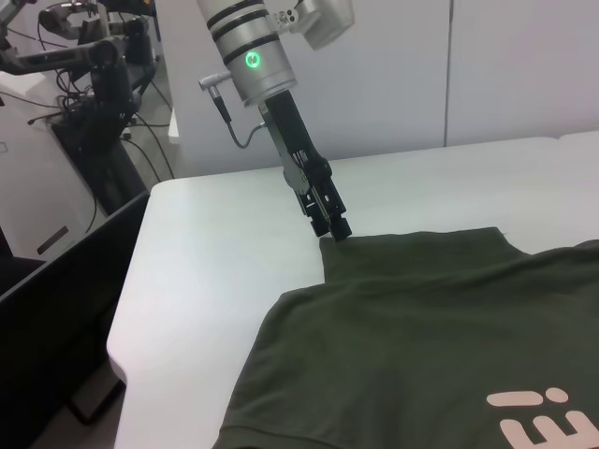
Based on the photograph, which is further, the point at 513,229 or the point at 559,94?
the point at 559,94

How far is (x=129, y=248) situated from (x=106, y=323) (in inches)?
4.00

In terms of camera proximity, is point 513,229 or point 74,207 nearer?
point 513,229

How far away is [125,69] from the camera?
1562 millimetres

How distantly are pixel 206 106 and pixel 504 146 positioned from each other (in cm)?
43.9

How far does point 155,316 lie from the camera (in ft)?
1.69

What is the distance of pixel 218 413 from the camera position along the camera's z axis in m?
0.40

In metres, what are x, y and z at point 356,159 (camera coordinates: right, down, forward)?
(0.076, -0.100, 0.837)

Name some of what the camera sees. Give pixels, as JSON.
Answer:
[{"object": "green light", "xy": [251, 61]}]

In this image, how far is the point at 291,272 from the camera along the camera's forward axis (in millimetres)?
561

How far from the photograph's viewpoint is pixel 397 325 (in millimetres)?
452

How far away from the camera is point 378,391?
389 millimetres

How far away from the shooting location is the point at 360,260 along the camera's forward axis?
561 mm

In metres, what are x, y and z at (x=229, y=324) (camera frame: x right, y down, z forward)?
(-0.066, 0.085, 0.495)

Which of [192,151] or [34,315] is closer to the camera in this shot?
[34,315]

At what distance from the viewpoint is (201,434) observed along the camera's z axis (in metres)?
0.39

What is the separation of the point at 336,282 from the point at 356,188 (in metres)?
0.25

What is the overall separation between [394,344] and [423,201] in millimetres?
284
